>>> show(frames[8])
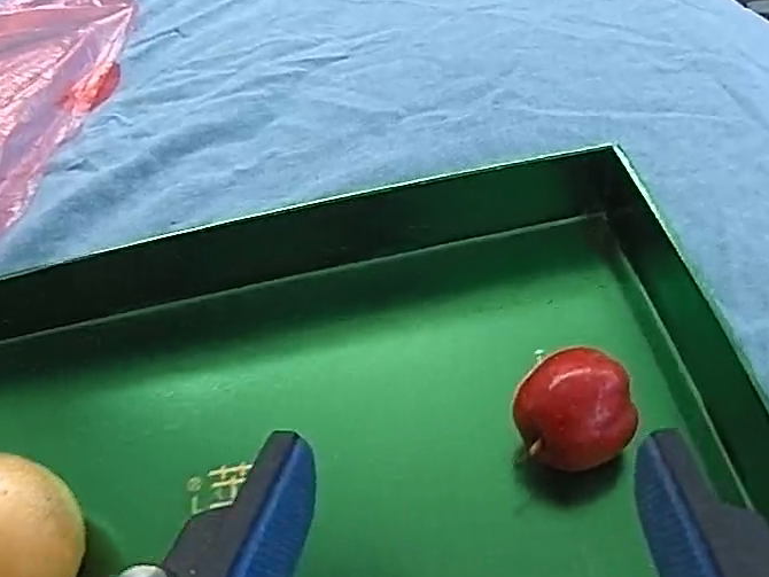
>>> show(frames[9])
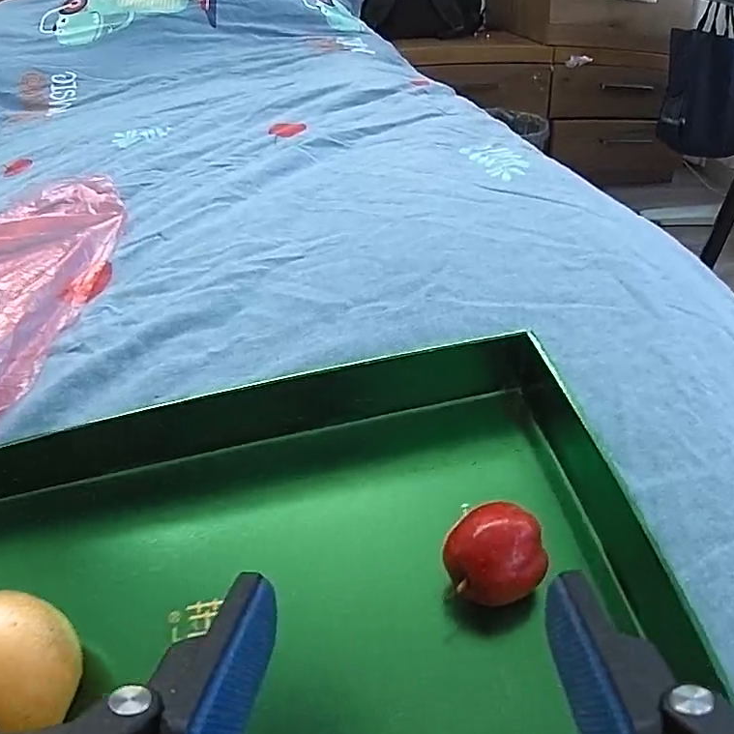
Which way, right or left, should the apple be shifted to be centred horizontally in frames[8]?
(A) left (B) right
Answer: (A)
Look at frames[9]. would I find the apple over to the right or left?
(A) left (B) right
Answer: (B)
